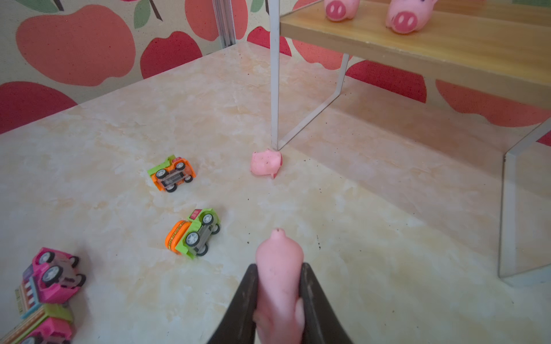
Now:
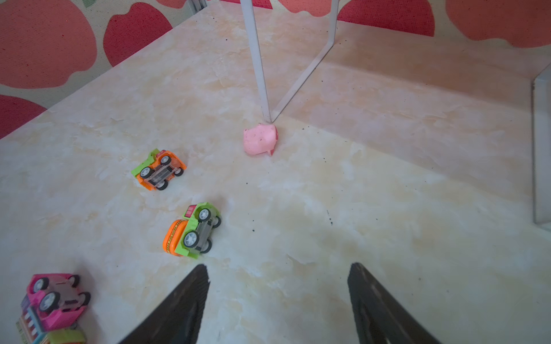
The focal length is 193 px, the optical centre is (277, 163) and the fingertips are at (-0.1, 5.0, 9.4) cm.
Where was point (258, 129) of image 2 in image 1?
[266, 154]
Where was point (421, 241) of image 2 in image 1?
[398, 276]
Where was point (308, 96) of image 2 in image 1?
[312, 133]
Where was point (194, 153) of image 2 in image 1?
[204, 165]
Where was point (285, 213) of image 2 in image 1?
[278, 232]
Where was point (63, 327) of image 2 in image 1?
[57, 302]
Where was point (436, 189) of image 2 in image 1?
[415, 232]
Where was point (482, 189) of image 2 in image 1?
[456, 239]
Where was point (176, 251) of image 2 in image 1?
[176, 248]
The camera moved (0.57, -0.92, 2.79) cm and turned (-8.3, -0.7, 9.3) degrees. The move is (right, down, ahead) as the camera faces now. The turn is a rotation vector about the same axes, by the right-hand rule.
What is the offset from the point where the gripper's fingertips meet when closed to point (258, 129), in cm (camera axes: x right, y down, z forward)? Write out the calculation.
Match in image 1: (266, 154)
Lens distortion: small
Corrected for the turn = (266, 154) rotated by (8.3, 0.7, -9.3) degrees = (265, 127)
Disparity in x = 265 - 258 = 7 px, too small to triangulate
Depth ≈ 22.7 cm
Right of the camera ≈ -2.3 cm
Down from the camera ≈ -3.7 cm
From the fingertips = (right, down, depth) - fingertips = (-2.3, -3.7, 22.7) - (-0.1, 5.0, 9.4) = (-2.2, -8.7, 13.3) cm
Between the fingers? no
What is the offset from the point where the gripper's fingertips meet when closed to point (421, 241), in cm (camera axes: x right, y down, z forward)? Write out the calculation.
Match in image 1: (398, 276)
Lens distortion: small, but non-square pixels can throw off triangulation
Depth ≈ 17.3 cm
Right of the camera ≈ 12.9 cm
Down from the camera ≈ 6.5 cm
From the fingertips = (right, down, depth) - fingertips = (12.9, 6.5, 17.3) - (-0.1, 5.0, 9.4) = (13.0, 1.5, 7.9) cm
Between the fingers? no
